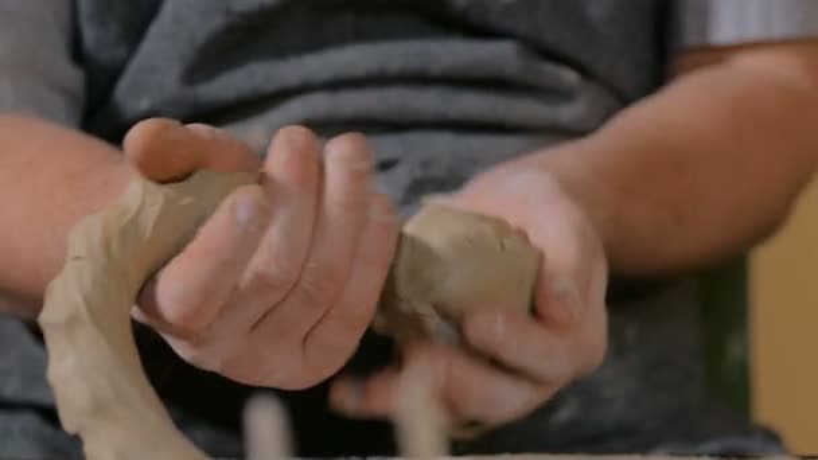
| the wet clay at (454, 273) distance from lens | 0.826 m |
